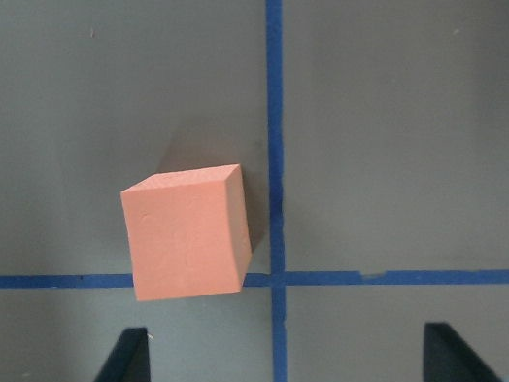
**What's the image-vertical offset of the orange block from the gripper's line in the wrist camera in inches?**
1.0 inches up.

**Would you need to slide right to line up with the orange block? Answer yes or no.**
No.

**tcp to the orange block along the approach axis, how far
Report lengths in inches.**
3.1 inches.

